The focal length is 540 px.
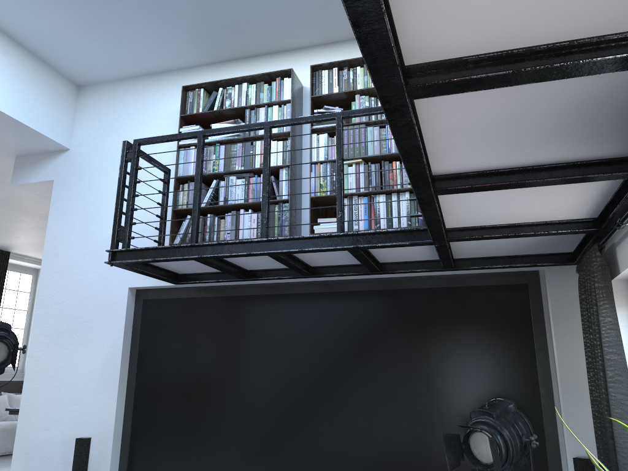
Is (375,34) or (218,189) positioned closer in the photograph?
(375,34)

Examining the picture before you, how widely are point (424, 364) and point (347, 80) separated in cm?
229

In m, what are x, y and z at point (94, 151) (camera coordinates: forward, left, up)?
(5.28, 2.14, 0.61)

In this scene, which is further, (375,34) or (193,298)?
(193,298)

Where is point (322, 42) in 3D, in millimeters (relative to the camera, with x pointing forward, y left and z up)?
(4820, -73, 1523)

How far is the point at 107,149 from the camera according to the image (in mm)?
5243

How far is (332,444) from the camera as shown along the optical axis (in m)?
4.00

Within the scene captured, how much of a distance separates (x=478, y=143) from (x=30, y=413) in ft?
14.8

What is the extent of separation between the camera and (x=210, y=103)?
4.73 m

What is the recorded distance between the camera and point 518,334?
3.85 metres

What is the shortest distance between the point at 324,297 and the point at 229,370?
975mm

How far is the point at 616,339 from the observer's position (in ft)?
9.11

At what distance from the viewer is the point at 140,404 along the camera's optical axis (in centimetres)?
453

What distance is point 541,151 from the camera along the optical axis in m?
2.07

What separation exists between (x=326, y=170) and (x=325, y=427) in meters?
1.93

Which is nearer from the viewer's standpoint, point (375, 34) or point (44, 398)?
point (375, 34)

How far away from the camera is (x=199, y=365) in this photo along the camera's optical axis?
4475mm

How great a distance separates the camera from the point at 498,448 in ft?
9.21

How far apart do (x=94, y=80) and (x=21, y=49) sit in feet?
2.39

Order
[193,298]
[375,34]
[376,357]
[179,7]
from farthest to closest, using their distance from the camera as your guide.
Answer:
1. [193,298]
2. [179,7]
3. [376,357]
4. [375,34]

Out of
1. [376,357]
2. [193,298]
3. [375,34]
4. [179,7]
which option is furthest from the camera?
[193,298]

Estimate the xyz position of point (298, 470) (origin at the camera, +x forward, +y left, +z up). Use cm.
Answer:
(402, 12, -190)

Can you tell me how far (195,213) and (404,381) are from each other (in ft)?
6.35
